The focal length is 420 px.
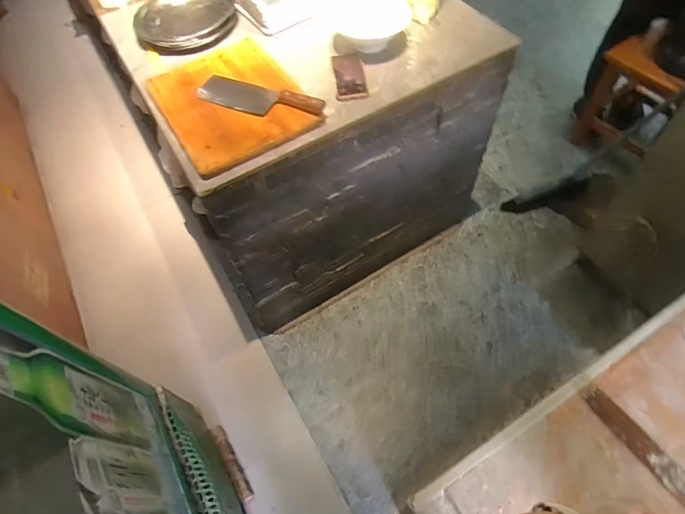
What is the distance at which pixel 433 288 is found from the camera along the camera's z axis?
5.316ft

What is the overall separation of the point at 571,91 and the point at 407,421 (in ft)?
6.450

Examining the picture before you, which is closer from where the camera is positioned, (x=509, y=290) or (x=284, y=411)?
(x=284, y=411)

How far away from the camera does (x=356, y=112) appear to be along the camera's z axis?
99.9 centimetres

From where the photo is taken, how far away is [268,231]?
112.1cm

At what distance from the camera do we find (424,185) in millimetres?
1405

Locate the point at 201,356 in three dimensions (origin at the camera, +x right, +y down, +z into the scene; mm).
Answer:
(-508, 357, 1523)

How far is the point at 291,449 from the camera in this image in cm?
137.2

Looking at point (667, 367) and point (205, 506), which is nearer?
point (667, 367)

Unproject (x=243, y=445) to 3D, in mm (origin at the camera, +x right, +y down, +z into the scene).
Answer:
(-327, 623, 1397)

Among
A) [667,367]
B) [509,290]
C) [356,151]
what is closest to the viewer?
[667,367]

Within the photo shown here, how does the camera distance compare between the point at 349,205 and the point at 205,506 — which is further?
the point at 349,205

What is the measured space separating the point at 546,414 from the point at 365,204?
793 millimetres

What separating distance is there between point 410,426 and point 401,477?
0.152 m

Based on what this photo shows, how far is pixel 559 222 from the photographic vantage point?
5.636ft

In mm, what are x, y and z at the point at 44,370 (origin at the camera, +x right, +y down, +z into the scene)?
(-509, 193, 723)

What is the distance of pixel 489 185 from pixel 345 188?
96.0 cm

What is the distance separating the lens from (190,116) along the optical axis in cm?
99.5

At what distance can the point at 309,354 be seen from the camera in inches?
59.95

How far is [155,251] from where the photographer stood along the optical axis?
71.77 inches

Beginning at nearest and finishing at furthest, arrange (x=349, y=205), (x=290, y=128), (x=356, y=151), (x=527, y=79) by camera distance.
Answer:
(x=290, y=128) < (x=356, y=151) < (x=349, y=205) < (x=527, y=79)

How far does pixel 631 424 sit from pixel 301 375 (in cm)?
106.2

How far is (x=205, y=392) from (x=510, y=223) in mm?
1356
